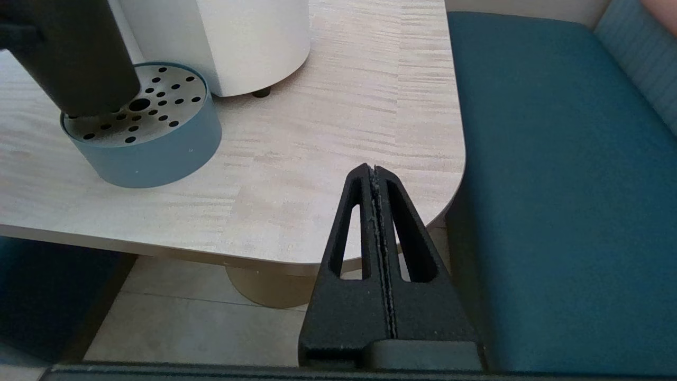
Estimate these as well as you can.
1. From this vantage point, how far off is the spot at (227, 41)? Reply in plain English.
It's roughly 31.8 cm from the lens.
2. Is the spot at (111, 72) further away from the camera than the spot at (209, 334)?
no
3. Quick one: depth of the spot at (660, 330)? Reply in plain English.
That's 52.9 cm.
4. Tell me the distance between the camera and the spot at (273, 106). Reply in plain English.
Looks like 37.8 cm.
